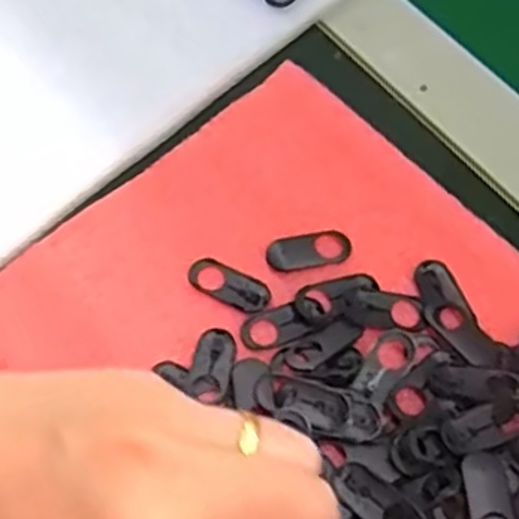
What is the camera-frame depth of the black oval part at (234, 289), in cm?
31.5
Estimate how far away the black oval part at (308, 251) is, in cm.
32.0
